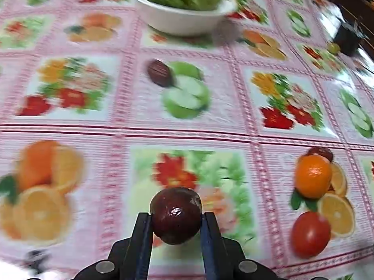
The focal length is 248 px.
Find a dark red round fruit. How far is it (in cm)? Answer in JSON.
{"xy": [175, 220], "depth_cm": 11.1}
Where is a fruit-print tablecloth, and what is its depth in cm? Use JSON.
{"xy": [107, 134], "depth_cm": 20.4}
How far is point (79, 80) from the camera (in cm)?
23.6
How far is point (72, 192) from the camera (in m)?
0.170
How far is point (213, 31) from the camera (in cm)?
32.5
